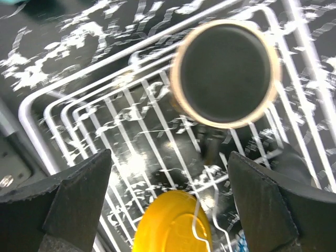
Query: Tell me the gap between the fingertips and the blurred saucer at (225, 73). [inches]
Result: 4.0 in
